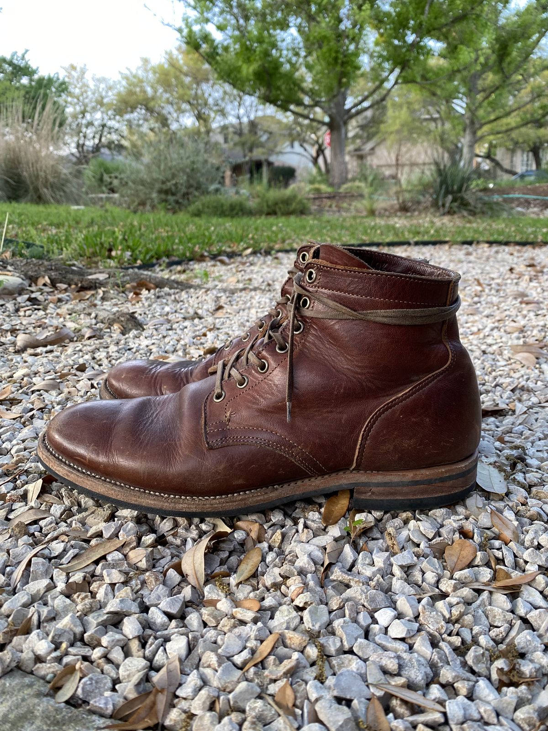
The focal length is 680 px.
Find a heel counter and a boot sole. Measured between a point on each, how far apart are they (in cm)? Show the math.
Heel counter: at (426, 422), depth ≈ 45.7 cm
Boot sole: at (283, 493), depth ≈ 46.9 cm
Offset across the image ≈ 10.8 cm
Depth offset = 46.9 − 45.7 = 1.2 cm
Total distance = √(offset across the image² + depth offset²) = √(10.8² + 1.2²) = 10.9 cm
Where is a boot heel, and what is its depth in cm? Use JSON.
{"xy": [416, 487], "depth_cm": 46.6}
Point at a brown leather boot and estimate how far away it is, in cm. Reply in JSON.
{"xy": [301, 405], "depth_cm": 45.4}
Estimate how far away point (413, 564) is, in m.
0.43
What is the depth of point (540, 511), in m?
0.47
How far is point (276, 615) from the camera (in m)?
0.39
